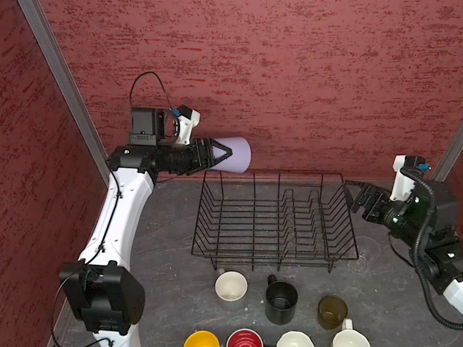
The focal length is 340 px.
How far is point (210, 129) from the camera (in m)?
1.106
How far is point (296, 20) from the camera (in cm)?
84.1
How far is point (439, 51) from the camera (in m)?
0.913
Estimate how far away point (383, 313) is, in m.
0.928
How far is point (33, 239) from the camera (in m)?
0.844
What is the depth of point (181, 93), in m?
0.999
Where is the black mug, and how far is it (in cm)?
(281, 297), 91.3 cm
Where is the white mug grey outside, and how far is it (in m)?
(229, 285), 0.909 m
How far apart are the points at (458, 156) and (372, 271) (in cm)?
52.6
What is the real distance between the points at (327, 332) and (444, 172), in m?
0.755
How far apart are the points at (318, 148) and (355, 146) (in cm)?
12.5
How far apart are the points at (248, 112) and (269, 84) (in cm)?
11.3
